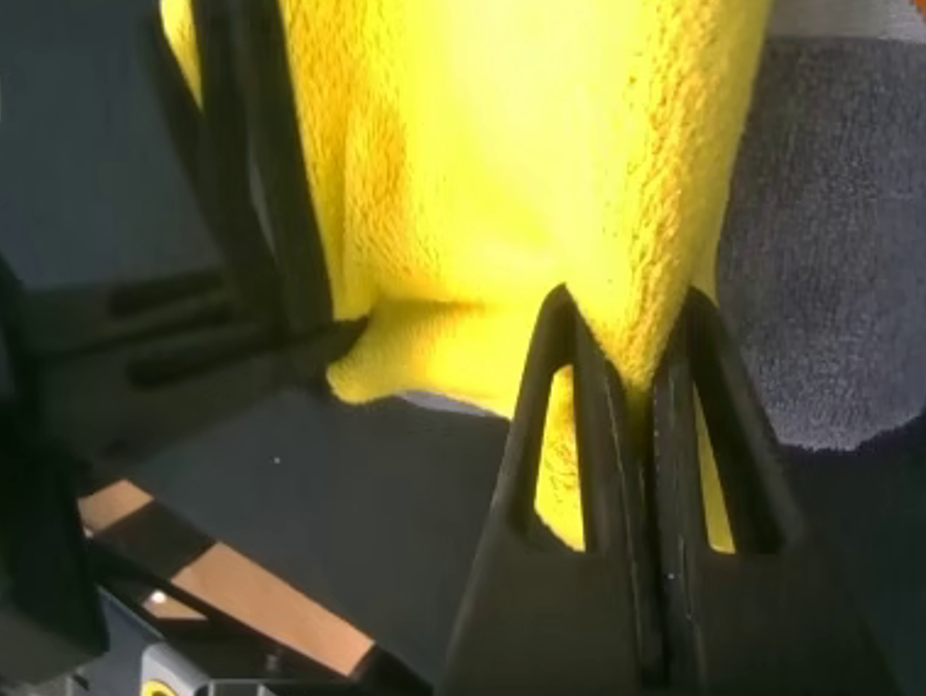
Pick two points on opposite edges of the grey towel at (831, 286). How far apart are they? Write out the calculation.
Actual size ~ 9.0 cm
Opposite edges: (805, 444), (872, 40)
Size in pixels = sqrt((872 - 805)**2 + (444 - 40)**2) = 410 px
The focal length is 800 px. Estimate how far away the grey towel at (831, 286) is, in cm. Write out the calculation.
Distance = focal length * actual size / size in pixels = 800 * 9.0 / 410 = 17.6 cm
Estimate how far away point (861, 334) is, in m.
0.179
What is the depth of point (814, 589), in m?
0.079
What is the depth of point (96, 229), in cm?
42.1
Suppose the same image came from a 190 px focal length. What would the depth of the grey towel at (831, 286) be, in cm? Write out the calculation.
Distance = focal length * actual size / size in pixels = 190 * 9.0 / 410 = 4.2 cm
